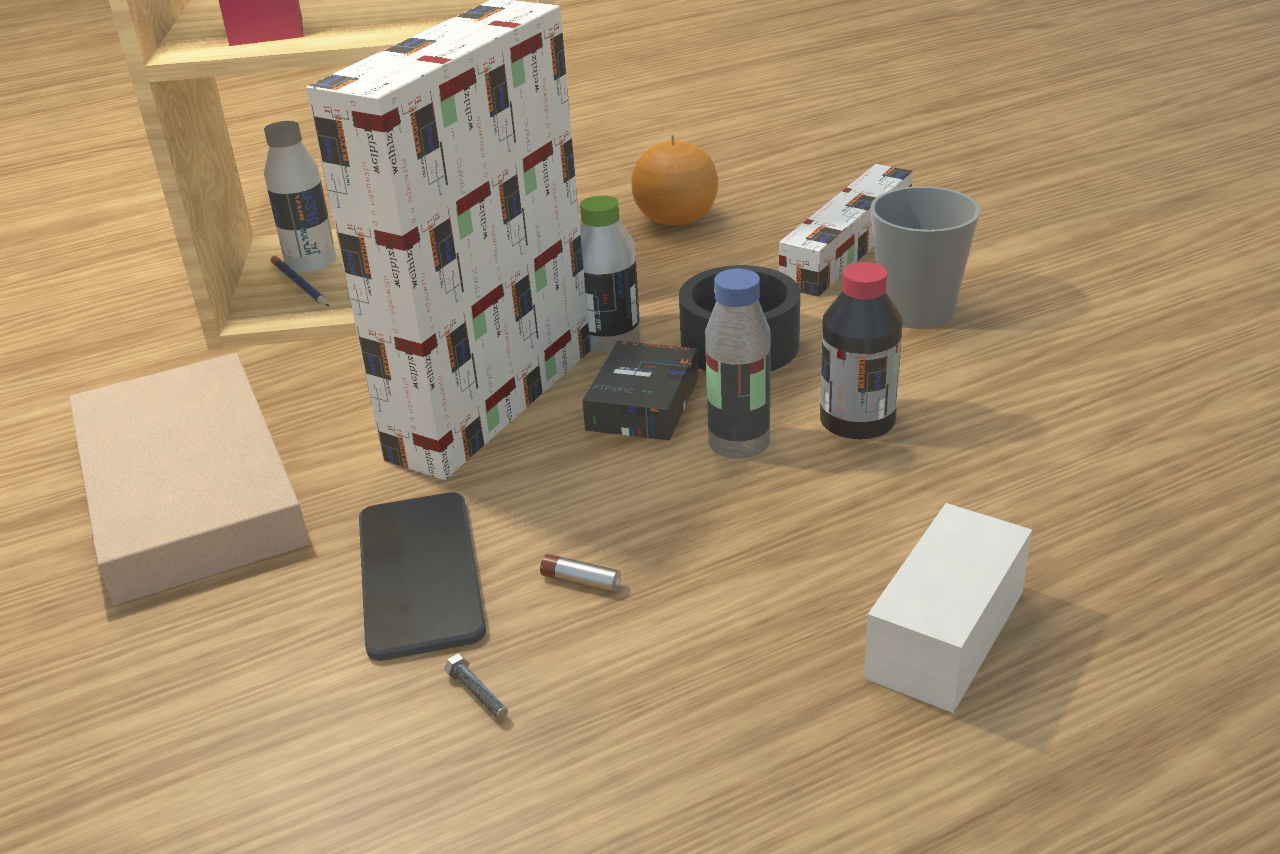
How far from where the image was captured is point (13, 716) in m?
0.728

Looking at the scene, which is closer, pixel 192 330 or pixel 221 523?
pixel 221 523

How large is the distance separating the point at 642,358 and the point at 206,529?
34.1 centimetres

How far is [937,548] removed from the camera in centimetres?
73.1

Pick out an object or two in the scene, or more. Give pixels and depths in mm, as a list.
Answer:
- cup (924, 253): 986 mm

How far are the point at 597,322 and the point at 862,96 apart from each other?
24.91 inches

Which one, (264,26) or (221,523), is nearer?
(221,523)

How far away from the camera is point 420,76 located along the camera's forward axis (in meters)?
0.769

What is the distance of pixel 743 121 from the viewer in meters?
1.441

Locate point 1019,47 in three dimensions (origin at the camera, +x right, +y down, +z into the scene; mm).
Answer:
(479, -479, 1601)

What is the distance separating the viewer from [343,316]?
108.1cm

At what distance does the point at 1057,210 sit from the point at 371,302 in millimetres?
692

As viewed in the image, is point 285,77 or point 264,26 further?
point 285,77

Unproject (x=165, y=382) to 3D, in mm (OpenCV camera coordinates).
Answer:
(-359, -34, 961)

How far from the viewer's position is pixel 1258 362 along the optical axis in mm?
965

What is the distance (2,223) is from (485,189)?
726 mm

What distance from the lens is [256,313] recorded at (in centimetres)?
109.4

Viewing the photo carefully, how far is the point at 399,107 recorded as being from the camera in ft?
2.487
